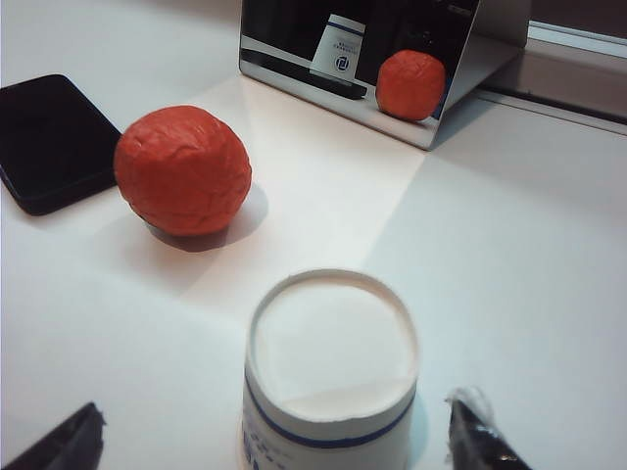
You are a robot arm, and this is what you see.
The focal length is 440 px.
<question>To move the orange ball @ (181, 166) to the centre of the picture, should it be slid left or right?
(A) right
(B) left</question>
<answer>(A) right</answer>
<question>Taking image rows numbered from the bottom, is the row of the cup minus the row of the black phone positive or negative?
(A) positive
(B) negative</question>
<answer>(B) negative</answer>
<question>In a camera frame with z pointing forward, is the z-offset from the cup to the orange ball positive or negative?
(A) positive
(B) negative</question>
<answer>(A) positive</answer>
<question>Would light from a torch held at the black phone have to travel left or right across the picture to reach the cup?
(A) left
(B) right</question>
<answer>(B) right</answer>
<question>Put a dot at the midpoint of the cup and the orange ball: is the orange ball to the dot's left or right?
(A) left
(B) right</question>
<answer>(A) left</answer>
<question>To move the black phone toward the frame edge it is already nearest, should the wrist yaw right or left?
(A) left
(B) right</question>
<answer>(B) right</answer>
